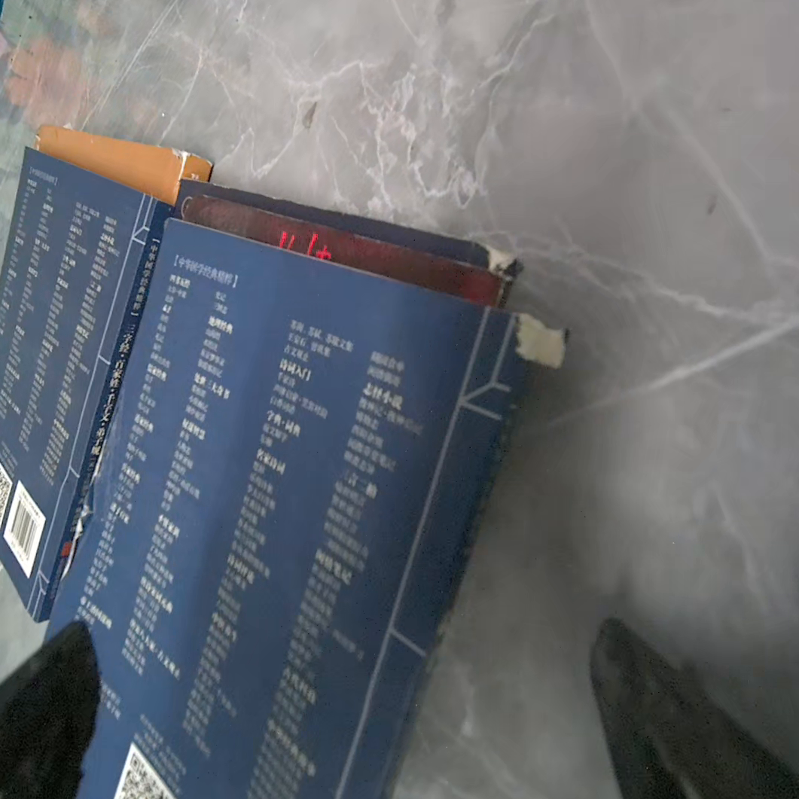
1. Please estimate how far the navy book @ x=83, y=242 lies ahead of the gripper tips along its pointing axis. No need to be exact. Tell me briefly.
About 0.16 metres.
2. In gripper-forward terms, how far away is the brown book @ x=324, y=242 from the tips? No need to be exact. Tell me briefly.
About 0.09 metres, forward only.
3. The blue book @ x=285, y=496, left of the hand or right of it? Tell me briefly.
I'm going with left.
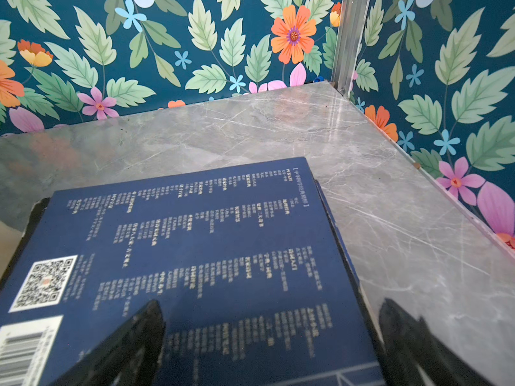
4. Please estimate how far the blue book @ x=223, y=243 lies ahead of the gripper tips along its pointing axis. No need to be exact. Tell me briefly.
About 0.04 metres.
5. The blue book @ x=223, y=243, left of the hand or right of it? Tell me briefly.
I'm going with left.
